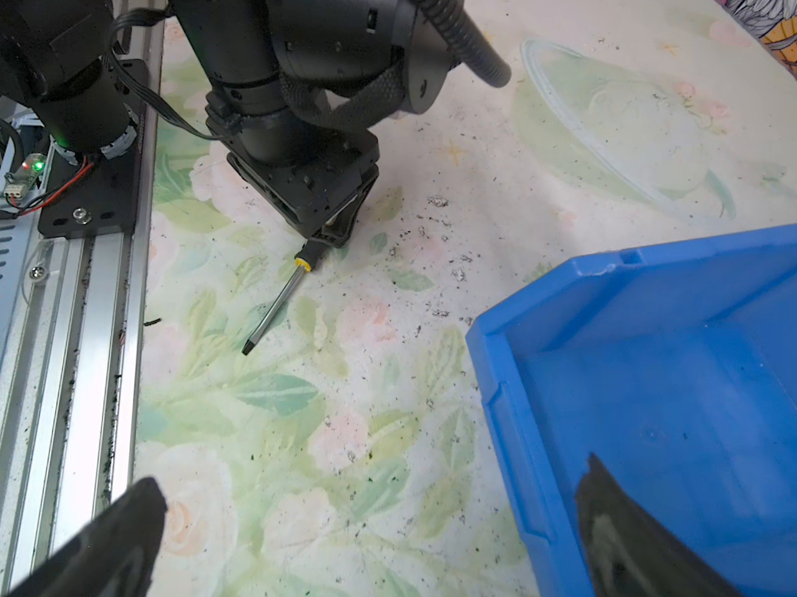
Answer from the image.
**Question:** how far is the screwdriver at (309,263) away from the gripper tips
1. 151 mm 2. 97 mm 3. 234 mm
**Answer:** 3

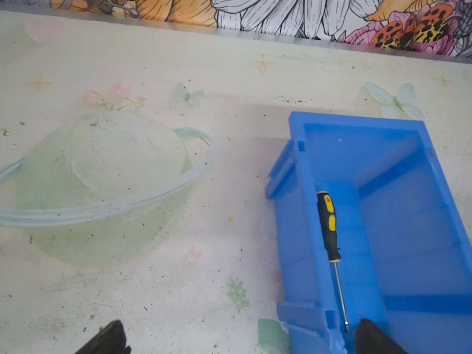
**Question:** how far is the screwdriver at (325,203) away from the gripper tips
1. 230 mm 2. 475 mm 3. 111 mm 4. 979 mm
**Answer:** 1

